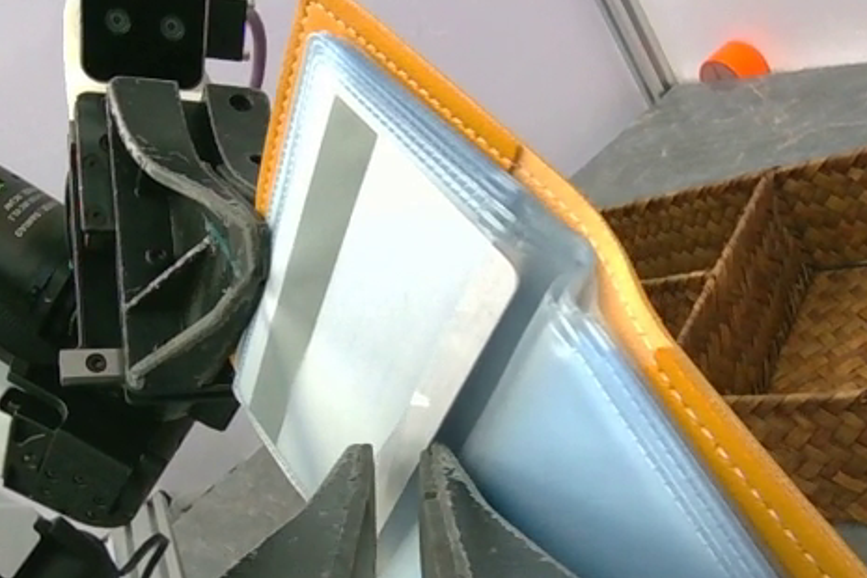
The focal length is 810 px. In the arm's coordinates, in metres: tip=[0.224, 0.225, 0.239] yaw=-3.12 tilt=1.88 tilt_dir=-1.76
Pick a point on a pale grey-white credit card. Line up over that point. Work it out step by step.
Pale grey-white credit card: pixel (390, 280)
Spot straight below the gripper: (397, 458)
Gap right in the picture ≈ 0.017 m
Gap up in the picture ≈ 0.008 m
Picture right, in the arm's axes = (cos(yaw), sin(yaw)) = (cos(-3.12), sin(-3.12)) = (-1.000, -0.022)
Picture up, in the arm's axes = (-sin(yaw), cos(yaw)) = (0.022, -1.000)
Move = gap right * picture right + gap up * picture up = 0.017 * (-1.000, -0.022) + 0.008 * (0.022, -1.000) = (-0.017, -0.008) m
Goal = tip + move = (0.224, 0.225) + (-0.017, -0.008) = (0.207, 0.217) m
Distance to move = sqrt((-0.017)^2 + (-0.008)^2) = 0.019 m
Lined up before the move (within 0.02 m)? 0.019 < 0.02, so yes
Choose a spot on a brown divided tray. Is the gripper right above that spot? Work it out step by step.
Brown divided tray: pixel (841, 317)
Spot straight below the gripper: (397, 458)
Gap right in the picture ≈ 0.150 m
Gap up in the picture ≈ 0.282 m
Picture right, in the arm's axes = (cos(yaw), sin(yaw)) = (cos(-3.12), sin(-3.12)) = (-1.000, -0.022)
Picture up, in the arm's axes = (-sin(yaw), cos(yaw)) = (0.022, -1.000)
Move = gap right * picture right + gap up * picture up = 0.150 * (-1.000, -0.022) + 0.282 * (0.022, -1.000) = (-0.144, -0.285) m
Goal = tip + move = (0.224, 0.225) + (-0.144, -0.285) = (0.080, -0.060) m
Distance to move = sqrt((-0.144)^2 + (-0.285)^2) = 0.319 m
Lined up (within 0.02 m)? 0.319 >= 0.02, so no
